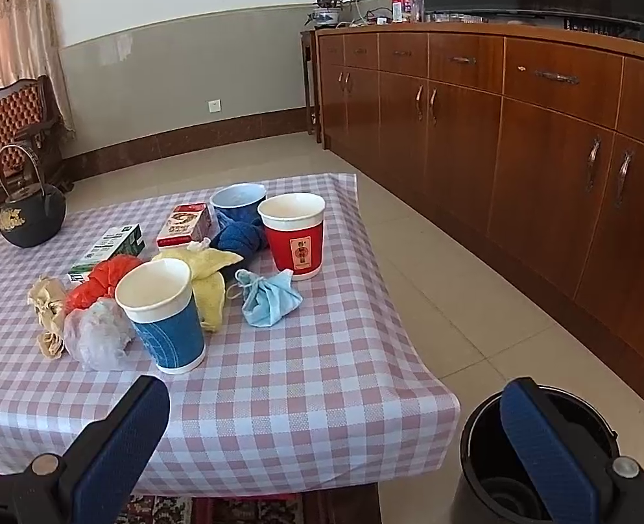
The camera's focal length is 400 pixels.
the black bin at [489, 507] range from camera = 39.3 centimetres.
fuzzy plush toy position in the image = Not in frame.
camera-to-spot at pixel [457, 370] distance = 89.7 centimetres.
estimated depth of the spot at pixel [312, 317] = 39.3 centimetres.
